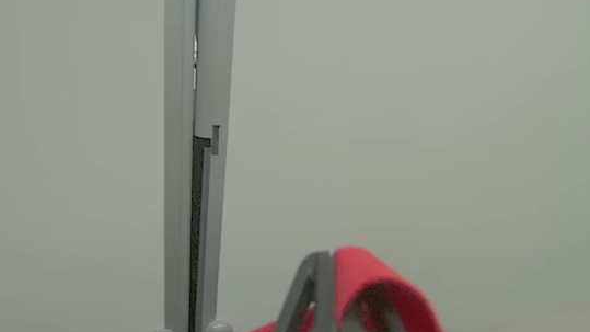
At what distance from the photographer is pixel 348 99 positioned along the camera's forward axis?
675 mm

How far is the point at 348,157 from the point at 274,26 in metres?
0.19

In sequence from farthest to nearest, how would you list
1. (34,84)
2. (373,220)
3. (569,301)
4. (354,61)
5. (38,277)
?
(569,301), (373,220), (354,61), (38,277), (34,84)

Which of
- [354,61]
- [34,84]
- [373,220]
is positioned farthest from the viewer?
[373,220]

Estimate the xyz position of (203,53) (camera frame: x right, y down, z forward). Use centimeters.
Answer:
(-9.5, -11.7, 59.5)

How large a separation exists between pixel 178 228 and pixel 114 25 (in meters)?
0.23

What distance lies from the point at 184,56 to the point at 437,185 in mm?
399

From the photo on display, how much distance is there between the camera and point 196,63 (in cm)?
60.1

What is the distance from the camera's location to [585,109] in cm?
83.9

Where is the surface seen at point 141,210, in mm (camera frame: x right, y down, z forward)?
(-171, 52, 621)

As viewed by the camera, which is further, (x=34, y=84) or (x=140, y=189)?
(x=140, y=189)

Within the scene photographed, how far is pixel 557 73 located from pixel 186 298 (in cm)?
62.7

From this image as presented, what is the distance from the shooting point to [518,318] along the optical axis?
96.2cm

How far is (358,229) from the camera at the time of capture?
2.447ft

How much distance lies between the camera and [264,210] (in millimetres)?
682

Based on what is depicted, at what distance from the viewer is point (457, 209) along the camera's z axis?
2.651ft

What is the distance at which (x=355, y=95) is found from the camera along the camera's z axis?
2.224 ft

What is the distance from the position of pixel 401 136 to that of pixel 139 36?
0.35m

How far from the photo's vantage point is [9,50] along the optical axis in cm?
52.5

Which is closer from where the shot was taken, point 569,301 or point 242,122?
point 242,122

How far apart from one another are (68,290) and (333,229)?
1.090ft

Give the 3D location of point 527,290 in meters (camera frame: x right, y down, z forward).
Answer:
(0.432, 0.231, 0.941)

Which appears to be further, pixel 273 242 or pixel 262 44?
pixel 273 242
